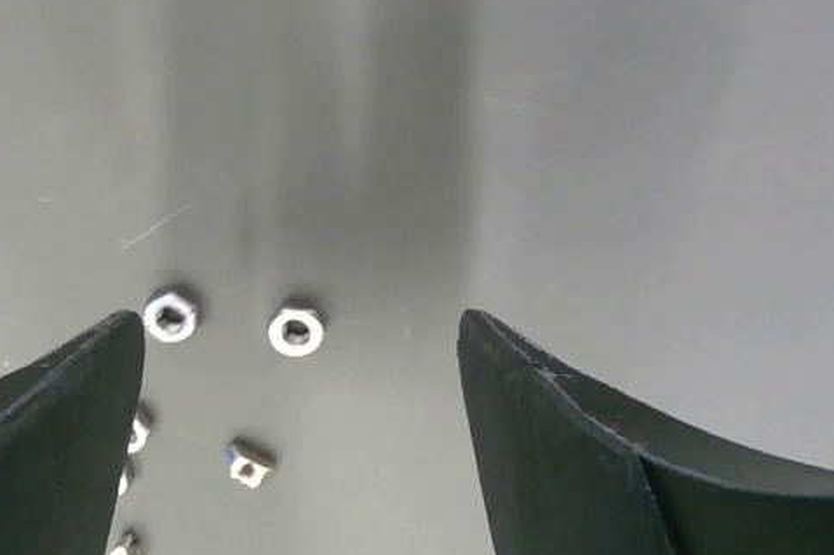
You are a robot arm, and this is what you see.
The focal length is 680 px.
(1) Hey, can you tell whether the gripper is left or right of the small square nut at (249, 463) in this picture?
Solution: Right.
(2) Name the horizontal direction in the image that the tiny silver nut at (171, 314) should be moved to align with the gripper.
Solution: Right.
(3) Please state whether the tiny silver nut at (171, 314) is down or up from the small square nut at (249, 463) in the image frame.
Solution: Up.
